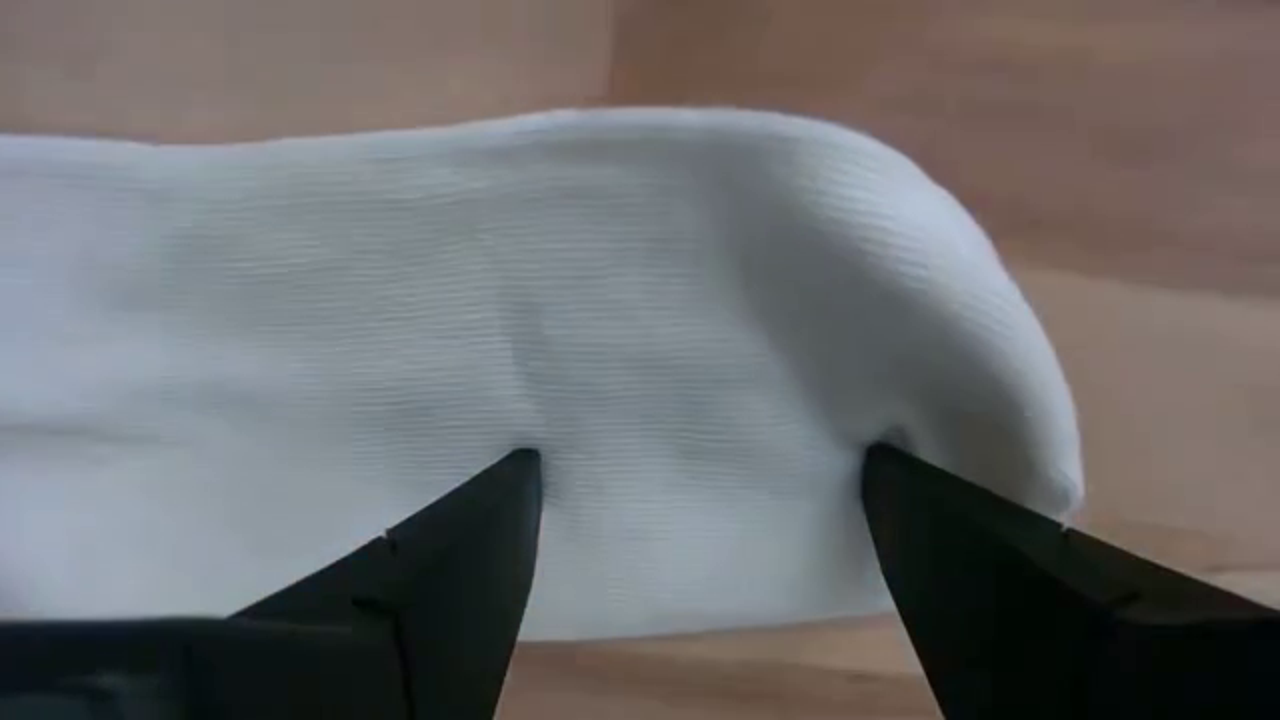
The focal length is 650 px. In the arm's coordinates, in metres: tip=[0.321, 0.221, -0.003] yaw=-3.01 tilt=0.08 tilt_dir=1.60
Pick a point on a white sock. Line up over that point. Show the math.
White sock: pixel (599, 343)
Going straight down, the gripper lands at: (712, 463)
Error right in the picture ≈ -0.018 m
Error up in the picture ≈ 0.023 m
Picture right, in the arm's axes = (cos(yaw), sin(yaw)) = (cos(-3.01), sin(-3.01)) = (-0.991, -0.131)
Picture up, in the arm's axes = (-sin(yaw), cos(yaw)) = (0.131, -0.991)
Move = error right × picture right + error up × picture up = -0.018 × (-0.991, -0.131) + 0.023 × (0.131, -0.991) = (0.021, -0.020) m
Goal = tip + move = (0.321, 0.221) + (0.021, -0.020) = (0.342, 0.201) m
Length of the move = √(0.021² + (-0.020)²) = 0.029 m
Lined up before moving (within 0.02 m)? 0.029 ≥ 0.02, so no
